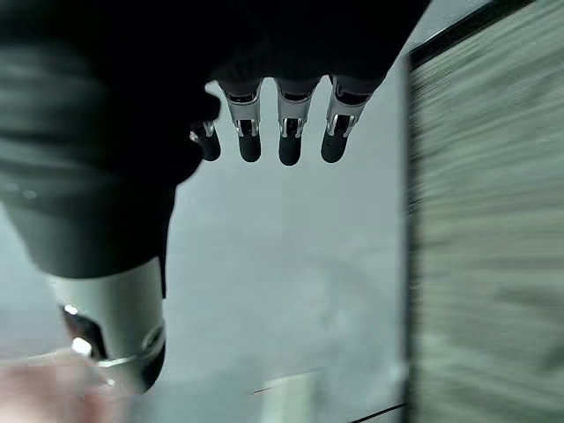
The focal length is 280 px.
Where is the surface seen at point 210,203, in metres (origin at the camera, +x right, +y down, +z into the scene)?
(-0.085, -0.032, 0.411)

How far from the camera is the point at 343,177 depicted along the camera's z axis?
559mm

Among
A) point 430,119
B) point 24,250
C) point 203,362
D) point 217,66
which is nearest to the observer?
point 217,66

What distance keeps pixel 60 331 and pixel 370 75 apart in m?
0.388

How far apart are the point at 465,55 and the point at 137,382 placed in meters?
0.863

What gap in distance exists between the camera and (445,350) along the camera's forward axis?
0.590 metres

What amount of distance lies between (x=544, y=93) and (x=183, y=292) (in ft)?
2.409

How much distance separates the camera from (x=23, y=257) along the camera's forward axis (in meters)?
0.300

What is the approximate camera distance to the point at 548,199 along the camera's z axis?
19.21 inches

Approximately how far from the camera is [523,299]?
50.0cm

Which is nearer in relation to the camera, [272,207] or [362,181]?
[272,207]

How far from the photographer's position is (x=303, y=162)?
508mm

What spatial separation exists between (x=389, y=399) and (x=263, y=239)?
463 millimetres

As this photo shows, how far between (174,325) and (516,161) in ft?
2.247

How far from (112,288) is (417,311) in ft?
2.392

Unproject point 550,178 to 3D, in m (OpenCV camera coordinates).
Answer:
(0.510, -0.082, 0.489)

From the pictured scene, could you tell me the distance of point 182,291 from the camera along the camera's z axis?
0.384 m

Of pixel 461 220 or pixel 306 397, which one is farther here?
pixel 461 220

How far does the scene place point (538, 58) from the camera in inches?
20.52

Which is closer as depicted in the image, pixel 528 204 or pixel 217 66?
pixel 217 66

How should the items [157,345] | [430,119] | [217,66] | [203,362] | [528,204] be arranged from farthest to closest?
[430,119]
[528,204]
[203,362]
[157,345]
[217,66]

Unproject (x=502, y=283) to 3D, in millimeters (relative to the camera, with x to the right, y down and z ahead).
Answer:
(454, 114, 529)

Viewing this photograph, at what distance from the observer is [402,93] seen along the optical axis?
0.683m
